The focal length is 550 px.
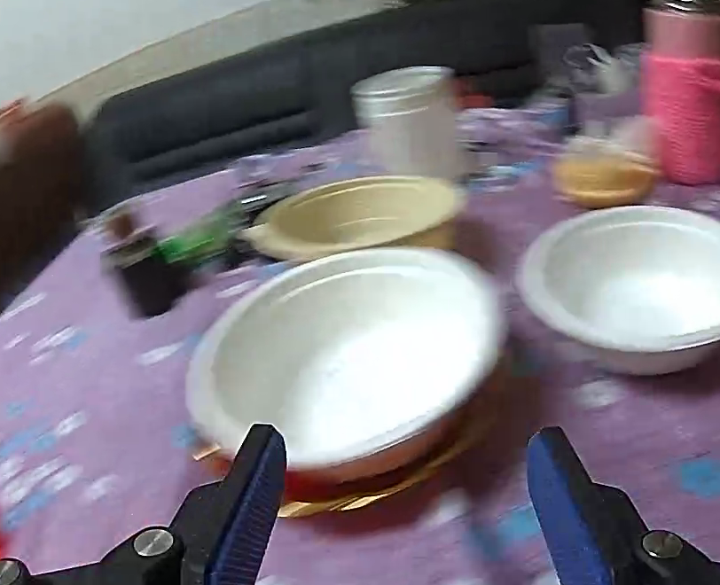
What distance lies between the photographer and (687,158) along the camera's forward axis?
38.1 centimetres

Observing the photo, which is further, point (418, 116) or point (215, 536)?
point (418, 116)

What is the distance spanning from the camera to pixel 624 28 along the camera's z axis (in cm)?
127.3

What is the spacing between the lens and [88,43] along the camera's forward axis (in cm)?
167.7

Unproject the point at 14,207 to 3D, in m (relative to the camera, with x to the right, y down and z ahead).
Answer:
(-1.094, -0.263, 1.453)

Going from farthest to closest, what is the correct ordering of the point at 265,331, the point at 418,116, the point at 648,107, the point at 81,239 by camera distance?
the point at 81,239, the point at 418,116, the point at 648,107, the point at 265,331

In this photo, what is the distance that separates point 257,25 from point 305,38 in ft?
0.785

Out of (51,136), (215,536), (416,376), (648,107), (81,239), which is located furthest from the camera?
(51,136)

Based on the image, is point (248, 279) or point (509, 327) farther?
point (248, 279)

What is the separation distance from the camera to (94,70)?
1728mm

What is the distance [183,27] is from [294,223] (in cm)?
158.3

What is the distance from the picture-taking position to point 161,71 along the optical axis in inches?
67.64

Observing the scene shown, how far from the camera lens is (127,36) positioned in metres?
1.663

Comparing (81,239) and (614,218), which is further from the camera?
(81,239)

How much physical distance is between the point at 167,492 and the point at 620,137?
433mm

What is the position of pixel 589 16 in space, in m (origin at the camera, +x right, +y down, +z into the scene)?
(0.627, -0.779, 1.286)

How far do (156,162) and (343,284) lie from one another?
147.8cm

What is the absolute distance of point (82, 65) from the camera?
172.4 centimetres

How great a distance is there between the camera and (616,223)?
0.310m

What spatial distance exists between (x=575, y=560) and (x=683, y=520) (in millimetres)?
155

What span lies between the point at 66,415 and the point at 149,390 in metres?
0.079

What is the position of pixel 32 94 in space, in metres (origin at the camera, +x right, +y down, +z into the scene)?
(-1.327, -0.782, 1.792)

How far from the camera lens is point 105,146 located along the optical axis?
5.281 ft
